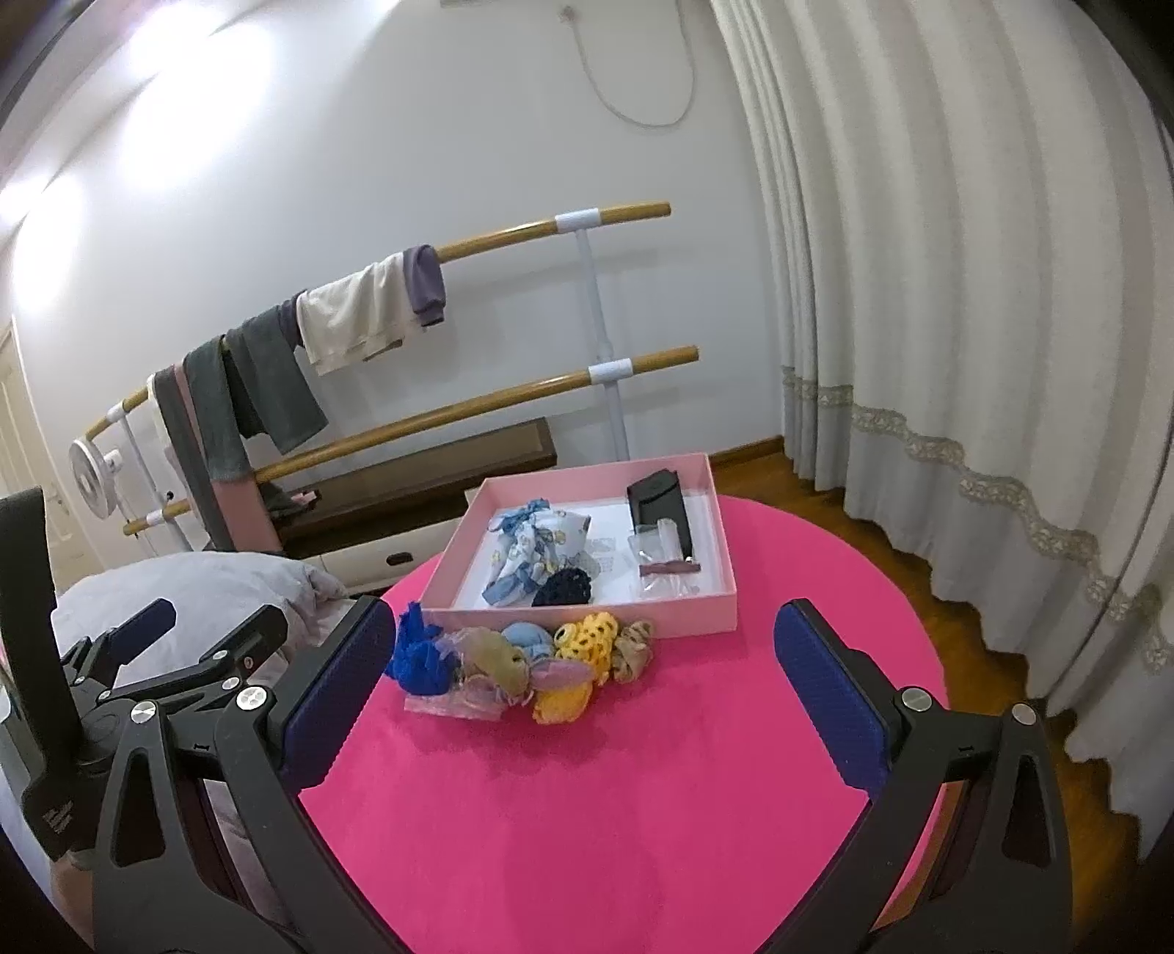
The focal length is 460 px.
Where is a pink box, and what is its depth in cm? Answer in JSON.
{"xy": [596, 488], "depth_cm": 56.9}
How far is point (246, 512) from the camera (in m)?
1.246
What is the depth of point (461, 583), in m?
0.476
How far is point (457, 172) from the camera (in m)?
1.224
